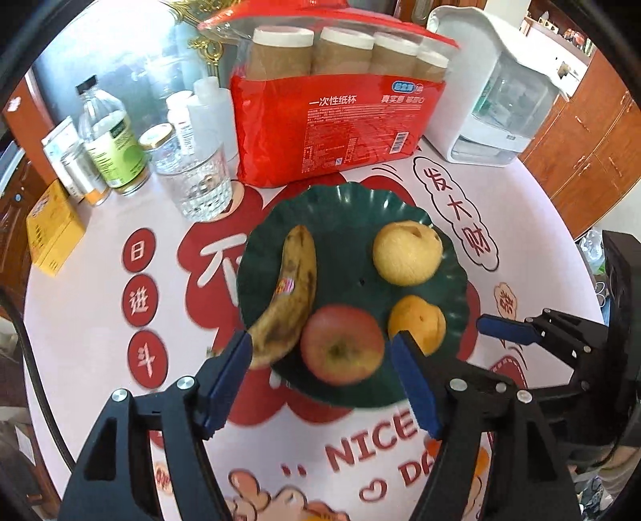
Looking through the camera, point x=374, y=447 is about 18.6 cm away.
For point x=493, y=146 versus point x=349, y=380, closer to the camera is point x=349, y=380.
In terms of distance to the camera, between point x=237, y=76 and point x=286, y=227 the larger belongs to point x=286, y=227.
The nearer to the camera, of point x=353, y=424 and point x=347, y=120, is point x=353, y=424.
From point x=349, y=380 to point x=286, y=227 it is 16.2 cm.
